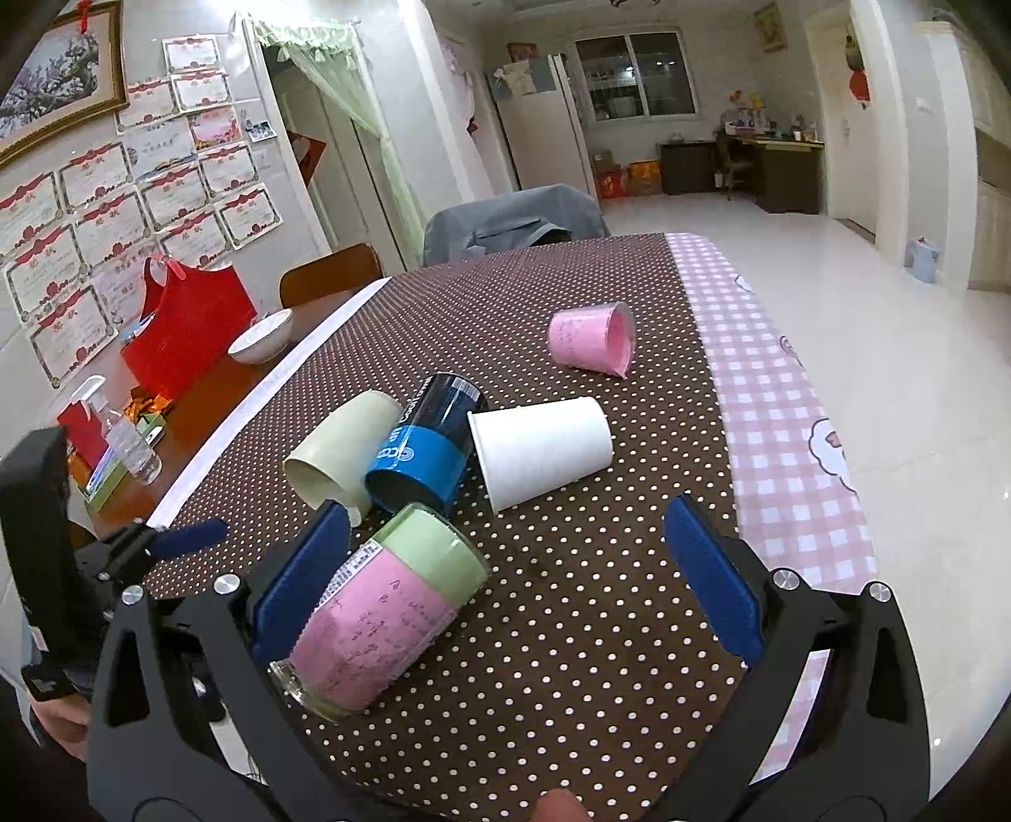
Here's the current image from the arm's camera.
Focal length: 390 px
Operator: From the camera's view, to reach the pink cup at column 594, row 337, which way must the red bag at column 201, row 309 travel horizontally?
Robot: right
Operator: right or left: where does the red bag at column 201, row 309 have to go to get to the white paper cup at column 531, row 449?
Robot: right
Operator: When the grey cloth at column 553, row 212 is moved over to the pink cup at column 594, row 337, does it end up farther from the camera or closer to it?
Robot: closer
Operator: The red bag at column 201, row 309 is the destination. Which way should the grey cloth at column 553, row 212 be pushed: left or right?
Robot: left
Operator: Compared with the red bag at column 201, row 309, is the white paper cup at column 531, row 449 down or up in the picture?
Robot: down
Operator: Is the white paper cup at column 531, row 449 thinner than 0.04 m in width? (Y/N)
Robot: N
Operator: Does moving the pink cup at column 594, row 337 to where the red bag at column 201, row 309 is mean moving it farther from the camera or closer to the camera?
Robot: farther
